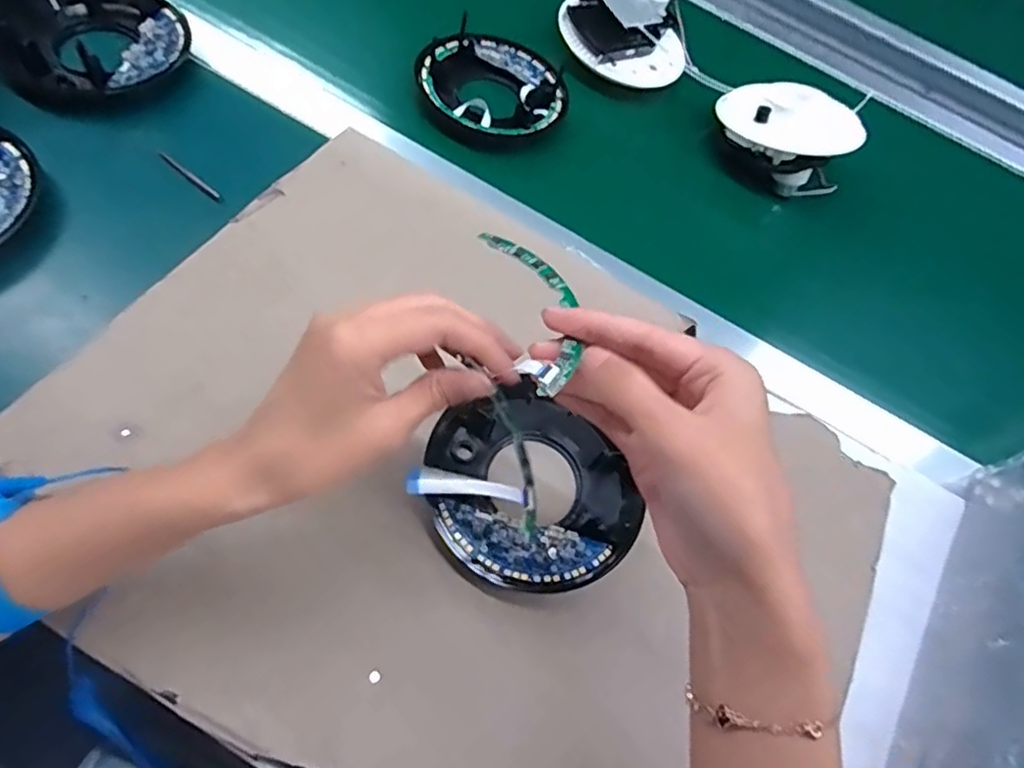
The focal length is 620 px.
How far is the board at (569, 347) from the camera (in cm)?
26.3
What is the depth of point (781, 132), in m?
0.514
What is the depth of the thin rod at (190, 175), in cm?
43.3
